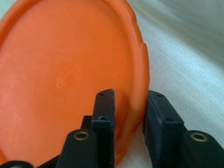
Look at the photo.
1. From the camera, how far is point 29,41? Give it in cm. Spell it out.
Sixteen centimetres.
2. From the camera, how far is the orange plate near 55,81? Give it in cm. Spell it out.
Fourteen centimetres.
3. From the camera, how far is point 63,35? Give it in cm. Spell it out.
Fifteen centimetres.
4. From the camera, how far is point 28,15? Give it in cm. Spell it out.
Seventeen centimetres.
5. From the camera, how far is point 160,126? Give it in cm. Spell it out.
Seven centimetres.
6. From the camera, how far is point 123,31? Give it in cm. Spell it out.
Eleven centimetres.
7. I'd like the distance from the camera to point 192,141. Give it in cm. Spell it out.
Six centimetres.
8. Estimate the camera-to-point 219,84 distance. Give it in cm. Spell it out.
Twelve centimetres.
